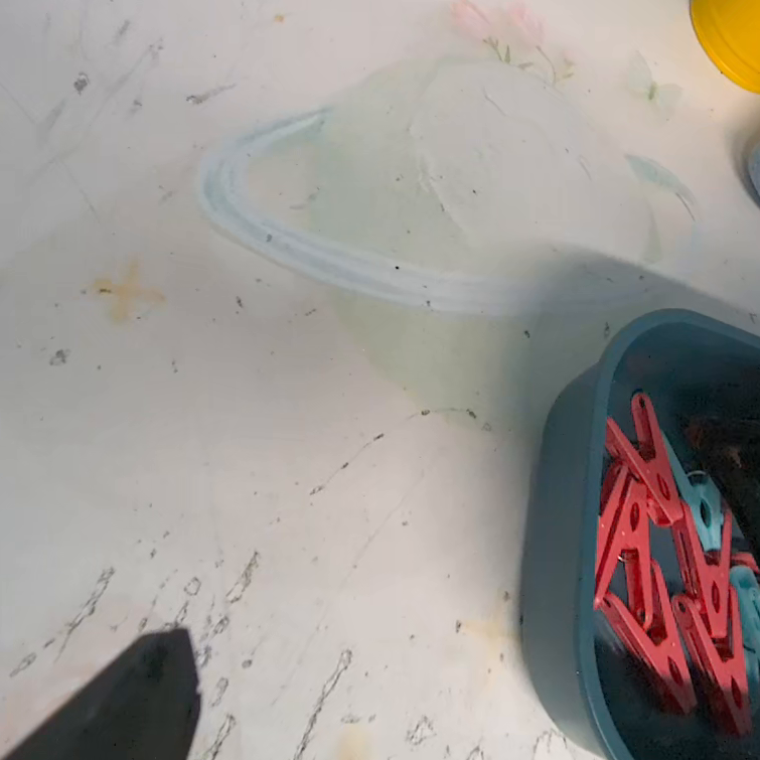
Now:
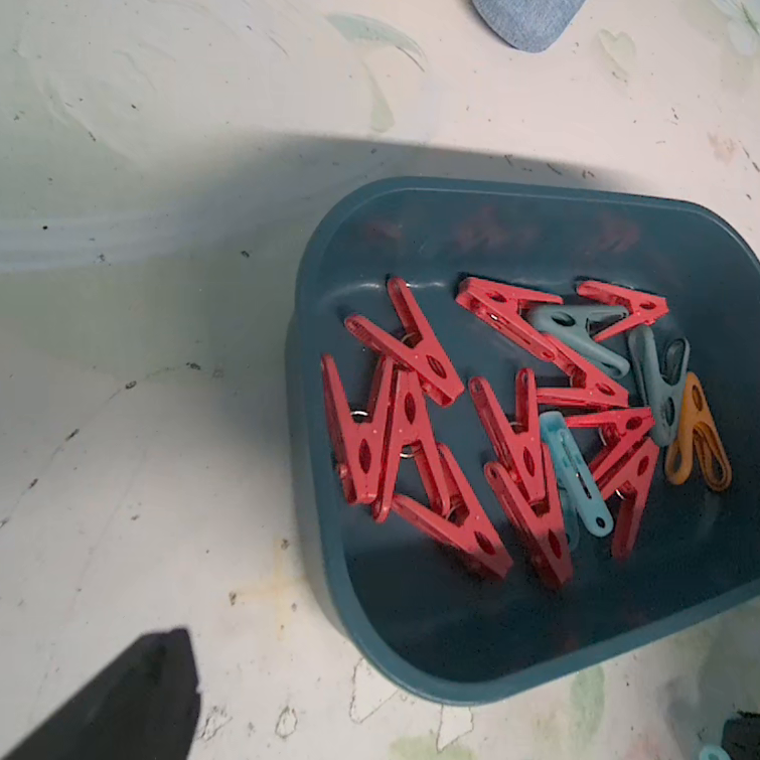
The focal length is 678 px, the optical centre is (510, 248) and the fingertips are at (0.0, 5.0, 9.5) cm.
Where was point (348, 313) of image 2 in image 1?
[607, 414]
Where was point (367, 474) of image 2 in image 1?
[595, 564]
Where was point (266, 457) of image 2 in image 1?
[507, 514]
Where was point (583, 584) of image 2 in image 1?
[751, 757]
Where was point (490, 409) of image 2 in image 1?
[688, 542]
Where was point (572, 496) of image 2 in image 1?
out of view
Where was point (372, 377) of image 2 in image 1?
[607, 477]
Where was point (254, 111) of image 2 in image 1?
[557, 218]
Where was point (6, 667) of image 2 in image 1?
[294, 607]
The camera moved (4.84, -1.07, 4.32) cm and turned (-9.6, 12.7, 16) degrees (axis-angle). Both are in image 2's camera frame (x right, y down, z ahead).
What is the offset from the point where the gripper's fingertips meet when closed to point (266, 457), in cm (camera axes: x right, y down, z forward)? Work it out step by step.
In image 1: (507, 514)
Lens distortion: small
Without the rotation = (507, 514) rotated by (9.6, -12.7, -16) degrees = (416, 405)
Shift in x = 416 - 266 = 150 px
Pixels from centre = 416 - 510 = -94 px
Depth = (focal length × move right - pixels from centre × move ahead) / shift = (678 × 4.84 - (-94) × 4.32) / 150 = (3281.52 - (-406.08)) / 150 = 3687.6 / 150 = 24.6 cm
Right of the camera ≈ -8.8 cm
Down from the camera ≈ 7.0 cm
Offset = (right, down, depth) - fingertips = (-8.8, 7.0, 24.6) - (0.0, 5.0, 9.5) = (-8.8, 2.0, 15.1) cm
Between the fingers? no
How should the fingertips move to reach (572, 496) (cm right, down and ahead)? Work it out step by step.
In image 1: out of view, so can't triangulate
Depth by eye ≈ 29.9 cm
Right of the camera ≈ 2.7 cm
Down from the camera ≈ 10.2 cm
Offset = (right, down, depth) - fingertips = (2.7, 10.2, 29.9) - (0.0, 5.0, 9.5) = (2.7, 5.2, 20.4) cm
Between the fingers? no
